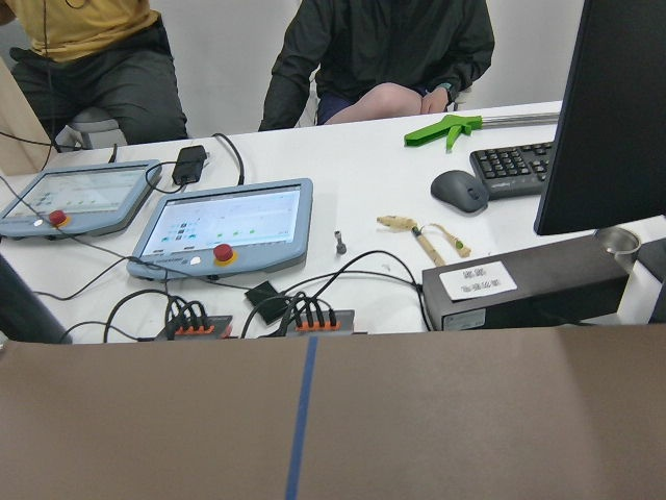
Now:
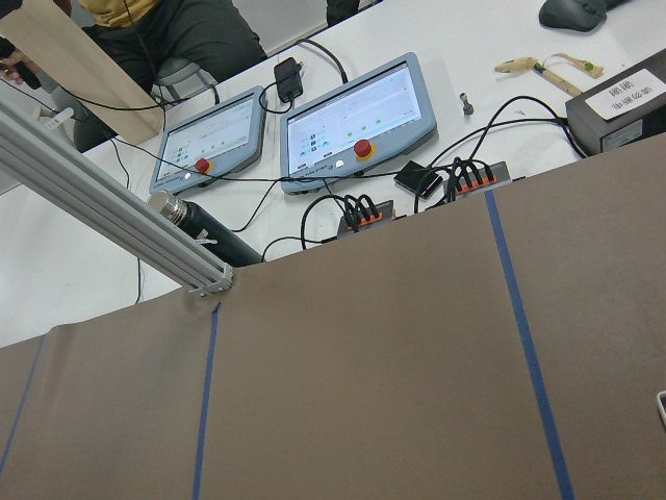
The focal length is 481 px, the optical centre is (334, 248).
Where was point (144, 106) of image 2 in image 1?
[32, 140]
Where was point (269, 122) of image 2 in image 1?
[151, 198]
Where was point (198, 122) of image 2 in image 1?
[80, 174]
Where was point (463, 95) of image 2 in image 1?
[338, 233]
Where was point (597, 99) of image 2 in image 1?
[451, 277]
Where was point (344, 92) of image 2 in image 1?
[233, 193]
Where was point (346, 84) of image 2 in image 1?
[238, 187]
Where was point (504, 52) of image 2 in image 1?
[390, 207]
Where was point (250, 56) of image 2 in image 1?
[167, 131]
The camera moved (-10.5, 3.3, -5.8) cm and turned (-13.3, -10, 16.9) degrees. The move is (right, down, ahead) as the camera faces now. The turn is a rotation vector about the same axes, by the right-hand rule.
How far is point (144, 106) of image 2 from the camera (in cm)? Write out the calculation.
In image 1: (32, 140)
Lens distortion: small
With the camera's turn undone = (32, 140) rotated by (13.3, 10, -16.9) degrees = (92, 113)
Shift in x = 92 - 144 = -52 px
Pixels from centre = 92 - 334 = -242 px
Depth = (focal length * move right - pixels from centre * move ahead) / shift = (481 * (-10.5) - (-242) * (-5.8)) / (-52) = (-5050.5 - 1403.6) / (-52) = -6454.1 / (-52) = 124.1 cm
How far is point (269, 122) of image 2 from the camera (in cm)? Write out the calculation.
In image 1: (151, 198)
Lens distortion: small
With the camera's turn undone = (151, 198) rotated by (13.3, 10, -16.9) degrees = (213, 131)
Shift in x = 213 - 269 = -56 px
Pixels from centre = 213 - 334 = -121 px
Depth = (focal length * move right - pixels from centre * move ahead) / shift = (481 * (-10.5) - (-121) * (-5.8)) / (-56) = (-5050.5 - 701.8) / (-56) = -5752.3 / (-56) = 102.7 cm
